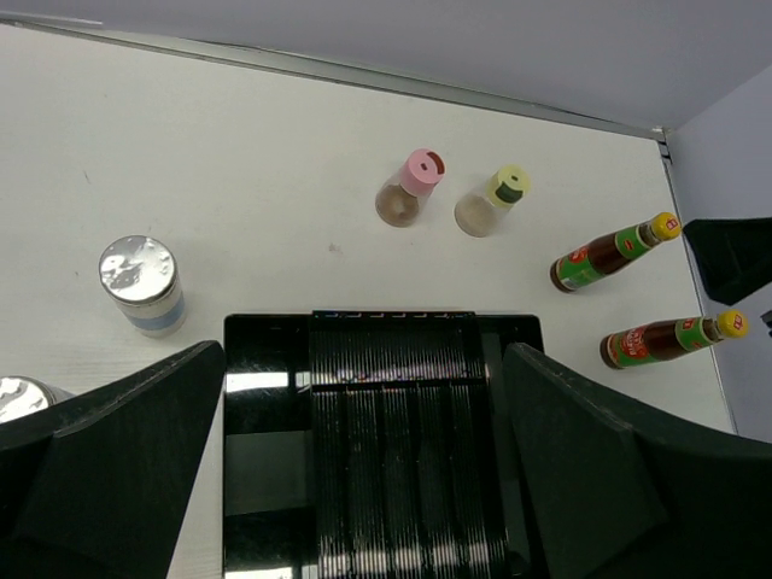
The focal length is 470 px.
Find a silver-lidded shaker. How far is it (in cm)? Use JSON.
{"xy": [138, 265], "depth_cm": 38.1}
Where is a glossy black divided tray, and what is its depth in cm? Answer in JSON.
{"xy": [370, 463], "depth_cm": 53.4}
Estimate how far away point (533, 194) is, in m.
0.737
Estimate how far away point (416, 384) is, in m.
0.576
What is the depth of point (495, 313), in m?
0.651
